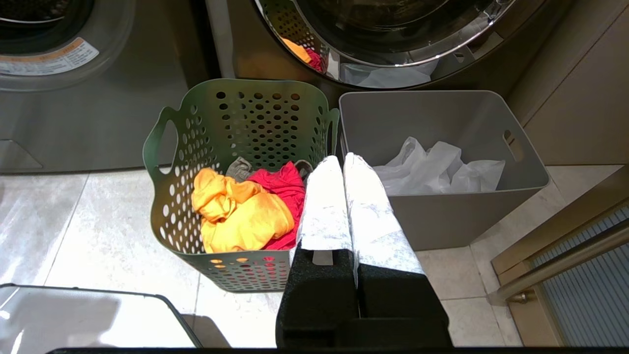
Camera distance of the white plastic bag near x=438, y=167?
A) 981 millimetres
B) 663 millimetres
B) 663 millimetres
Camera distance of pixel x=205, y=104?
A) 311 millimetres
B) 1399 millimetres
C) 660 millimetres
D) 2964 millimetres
C) 660 millimetres
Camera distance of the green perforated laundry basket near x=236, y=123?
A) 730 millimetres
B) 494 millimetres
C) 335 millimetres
A) 730 millimetres
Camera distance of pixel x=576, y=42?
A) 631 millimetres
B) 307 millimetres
A) 631 millimetres
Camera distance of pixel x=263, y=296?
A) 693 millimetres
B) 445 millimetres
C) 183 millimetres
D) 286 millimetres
A) 693 millimetres
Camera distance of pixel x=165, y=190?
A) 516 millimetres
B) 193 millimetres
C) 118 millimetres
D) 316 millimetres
A) 516 millimetres
